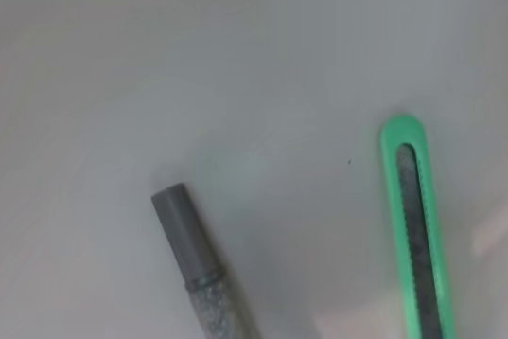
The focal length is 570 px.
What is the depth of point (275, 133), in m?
0.195
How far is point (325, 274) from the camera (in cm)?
19.0
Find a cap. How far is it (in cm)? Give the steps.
Pixel: (199, 263)
Edge pixels: (169, 188), (207, 284)
Size in pixels = √((207 − 169)² + (284 − 188)²) = 103 px
Actual size ≈ 3.3 cm
Depth = focal length × actual size / size in pixels = 570 × 3.3 / 103 = 18.3 cm
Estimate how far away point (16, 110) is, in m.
0.194
